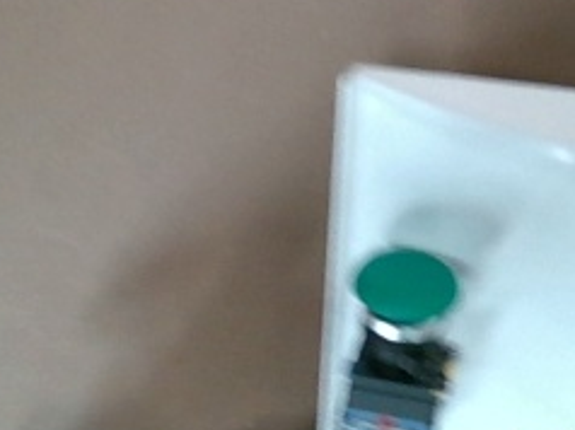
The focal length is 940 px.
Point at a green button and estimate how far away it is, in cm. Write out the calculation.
Location: (409, 288)
Opposite edges: (356, 287), (457, 287)
Span in the image = 457 - 356 = 101 px
Real span: about 3.5 cm
Distance from the camera = focal length * real span / span in the image = 940 * 3.5 / 101 = 32.6 cm
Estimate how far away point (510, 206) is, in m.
0.34
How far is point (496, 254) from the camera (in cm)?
34.7
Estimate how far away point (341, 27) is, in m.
0.40
